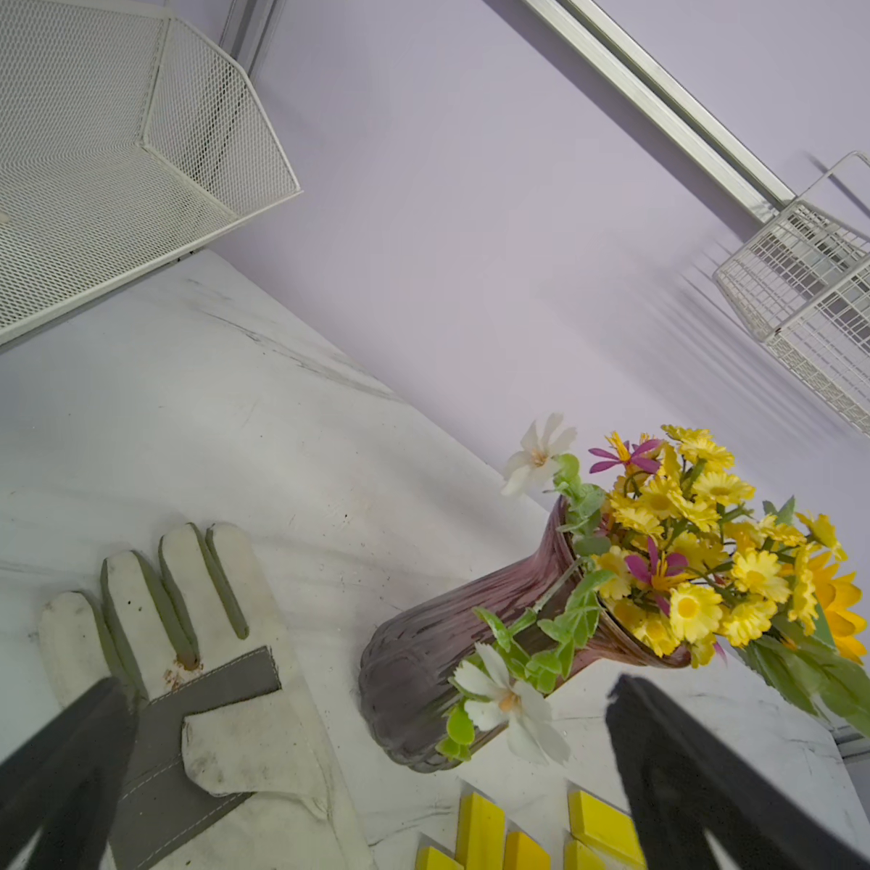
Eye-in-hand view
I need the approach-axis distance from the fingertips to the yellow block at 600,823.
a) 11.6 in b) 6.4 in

b

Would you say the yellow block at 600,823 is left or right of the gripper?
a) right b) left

a

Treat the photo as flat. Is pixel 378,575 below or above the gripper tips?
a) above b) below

a

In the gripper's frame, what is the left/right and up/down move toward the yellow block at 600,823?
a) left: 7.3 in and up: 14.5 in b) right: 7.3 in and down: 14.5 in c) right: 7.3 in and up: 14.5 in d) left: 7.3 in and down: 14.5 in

b

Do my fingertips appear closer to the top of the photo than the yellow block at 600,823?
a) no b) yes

b

